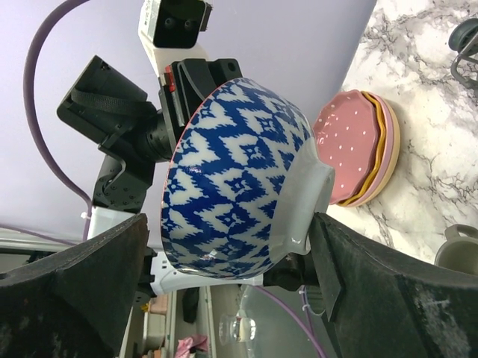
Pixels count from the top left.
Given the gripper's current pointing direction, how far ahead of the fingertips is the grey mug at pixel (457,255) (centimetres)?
Around 5.3 cm
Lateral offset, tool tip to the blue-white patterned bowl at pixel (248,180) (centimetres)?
Right: 0.9 cm
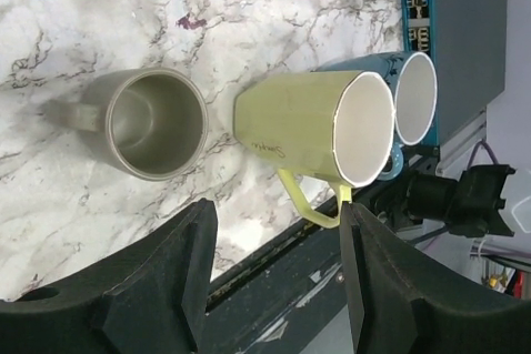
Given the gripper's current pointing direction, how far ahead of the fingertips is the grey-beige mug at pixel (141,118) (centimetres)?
Around 12.5 cm
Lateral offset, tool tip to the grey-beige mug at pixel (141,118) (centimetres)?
Left: 9.7 cm
